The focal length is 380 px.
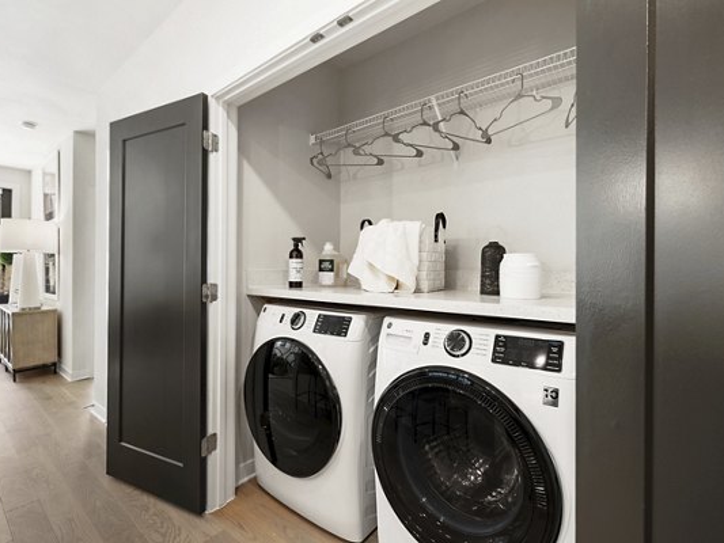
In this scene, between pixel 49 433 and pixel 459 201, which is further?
pixel 49 433

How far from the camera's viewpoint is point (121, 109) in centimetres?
248

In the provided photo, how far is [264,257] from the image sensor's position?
6.80 ft

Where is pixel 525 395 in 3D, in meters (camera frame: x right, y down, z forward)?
(0.45, 0.34, 1.06)

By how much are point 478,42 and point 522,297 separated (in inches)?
54.3

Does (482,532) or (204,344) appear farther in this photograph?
(204,344)

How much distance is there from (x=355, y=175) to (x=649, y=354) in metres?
2.07

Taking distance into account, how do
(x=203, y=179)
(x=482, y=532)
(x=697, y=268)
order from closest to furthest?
(x=697, y=268) < (x=482, y=532) < (x=203, y=179)

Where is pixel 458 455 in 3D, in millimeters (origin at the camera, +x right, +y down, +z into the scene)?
(310, 597, 1234)

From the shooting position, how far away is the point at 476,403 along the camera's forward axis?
115 cm

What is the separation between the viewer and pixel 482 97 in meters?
1.84

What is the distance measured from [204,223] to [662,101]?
1643 mm

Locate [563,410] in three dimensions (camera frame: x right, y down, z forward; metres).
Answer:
(0.52, 0.36, 1.00)

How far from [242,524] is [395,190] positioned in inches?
74.1

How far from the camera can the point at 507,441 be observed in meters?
1.10

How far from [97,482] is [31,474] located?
0.41 m

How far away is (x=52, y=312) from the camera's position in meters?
3.84

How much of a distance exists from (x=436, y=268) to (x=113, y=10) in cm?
216

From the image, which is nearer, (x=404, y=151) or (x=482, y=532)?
(x=482, y=532)

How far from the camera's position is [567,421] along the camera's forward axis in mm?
999

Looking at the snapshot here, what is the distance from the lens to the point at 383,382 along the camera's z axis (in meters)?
1.39

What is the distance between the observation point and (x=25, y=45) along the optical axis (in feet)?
7.32

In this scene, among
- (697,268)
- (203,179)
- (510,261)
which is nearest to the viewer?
(697,268)
